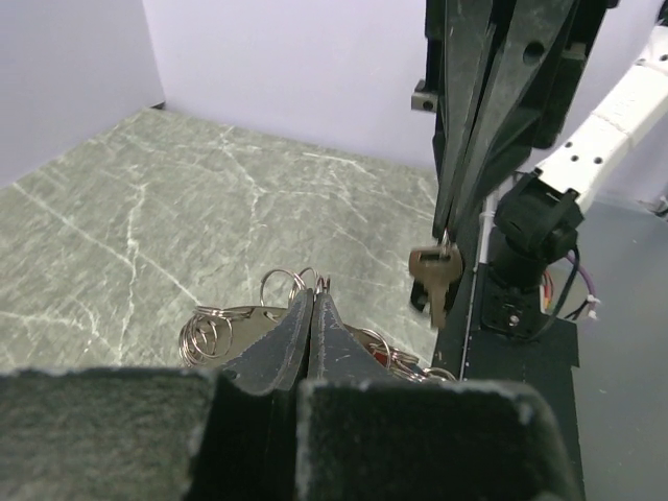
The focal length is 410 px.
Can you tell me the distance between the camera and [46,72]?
663mm

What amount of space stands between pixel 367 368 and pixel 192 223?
1.884 feet

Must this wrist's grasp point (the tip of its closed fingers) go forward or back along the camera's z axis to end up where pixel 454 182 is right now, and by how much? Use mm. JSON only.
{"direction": "forward", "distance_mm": 21}

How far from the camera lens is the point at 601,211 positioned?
67.7 centimetres

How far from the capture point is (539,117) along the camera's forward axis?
190 mm

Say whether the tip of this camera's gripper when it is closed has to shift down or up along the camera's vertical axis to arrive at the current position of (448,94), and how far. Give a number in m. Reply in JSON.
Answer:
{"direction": "up", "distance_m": 0.084}

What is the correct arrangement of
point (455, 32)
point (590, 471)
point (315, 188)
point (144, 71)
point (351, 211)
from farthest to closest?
point (144, 71)
point (315, 188)
point (351, 211)
point (590, 471)
point (455, 32)

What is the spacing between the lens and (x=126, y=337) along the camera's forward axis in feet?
1.506

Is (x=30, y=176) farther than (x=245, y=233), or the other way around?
(x=30, y=176)

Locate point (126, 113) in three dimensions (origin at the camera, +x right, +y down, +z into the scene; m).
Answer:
(-0.425, -0.289, 0.837)

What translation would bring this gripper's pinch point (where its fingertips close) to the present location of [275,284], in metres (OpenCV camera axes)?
(-0.069, 0.023, 0.381)

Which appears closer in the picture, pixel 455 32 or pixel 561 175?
pixel 455 32

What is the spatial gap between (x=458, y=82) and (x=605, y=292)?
19.86 inches

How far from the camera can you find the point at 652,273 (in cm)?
57.3

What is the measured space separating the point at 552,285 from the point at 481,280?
0.099 metres

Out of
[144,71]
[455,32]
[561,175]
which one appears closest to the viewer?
[455,32]

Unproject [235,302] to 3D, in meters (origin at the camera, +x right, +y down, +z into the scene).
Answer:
(-0.120, 0.061, 0.505)

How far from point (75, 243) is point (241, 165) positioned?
0.966ft

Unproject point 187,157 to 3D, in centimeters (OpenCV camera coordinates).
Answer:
(-26.5, -17.5, 74.3)

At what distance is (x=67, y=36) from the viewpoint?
67.5 centimetres

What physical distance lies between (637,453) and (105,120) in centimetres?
95.8

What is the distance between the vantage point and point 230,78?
826 millimetres

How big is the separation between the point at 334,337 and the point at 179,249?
513 millimetres

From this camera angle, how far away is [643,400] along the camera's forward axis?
43.0 centimetres

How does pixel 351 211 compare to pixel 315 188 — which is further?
pixel 315 188

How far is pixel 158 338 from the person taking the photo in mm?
460

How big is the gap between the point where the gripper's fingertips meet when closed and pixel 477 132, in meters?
0.094
